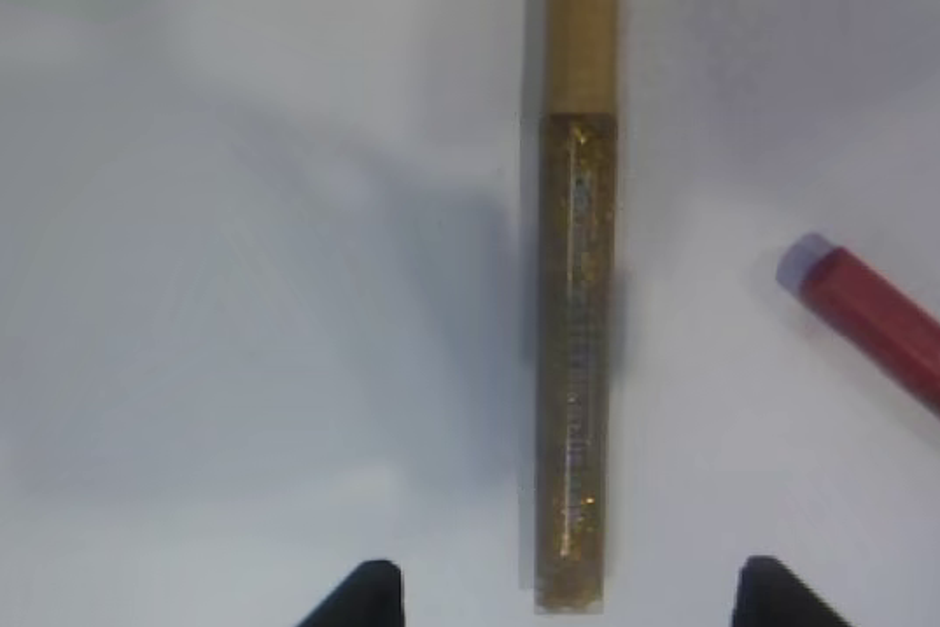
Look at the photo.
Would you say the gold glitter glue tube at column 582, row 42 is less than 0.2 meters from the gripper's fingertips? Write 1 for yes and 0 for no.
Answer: 1
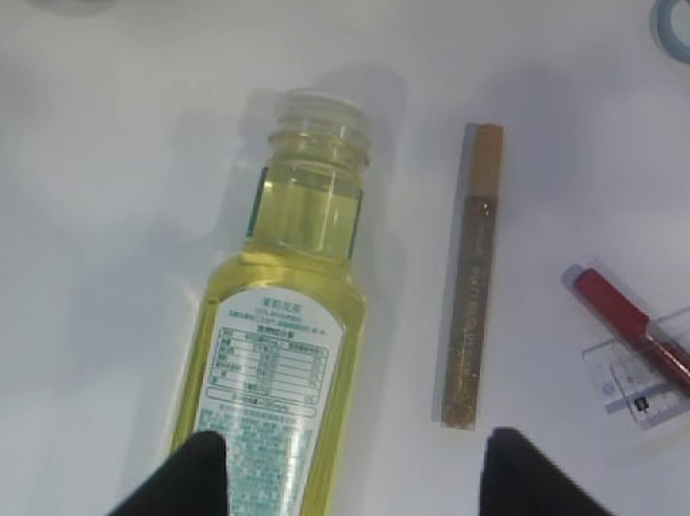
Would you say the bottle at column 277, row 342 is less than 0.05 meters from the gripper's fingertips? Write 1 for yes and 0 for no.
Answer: 0
